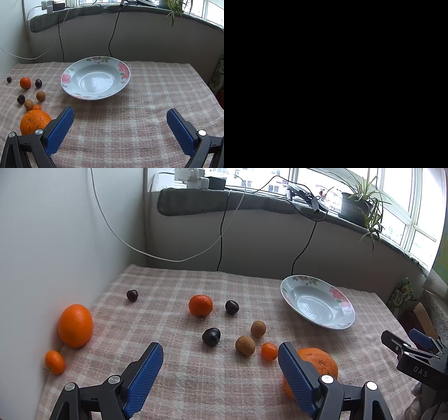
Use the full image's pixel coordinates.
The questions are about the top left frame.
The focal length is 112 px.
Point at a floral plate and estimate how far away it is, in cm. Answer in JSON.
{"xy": [126, 72], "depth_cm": 29.0}
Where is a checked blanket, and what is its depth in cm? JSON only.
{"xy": [136, 134], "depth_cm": 18.2}
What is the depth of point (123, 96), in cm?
26.4
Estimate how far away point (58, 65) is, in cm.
37.5
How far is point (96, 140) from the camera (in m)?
0.172
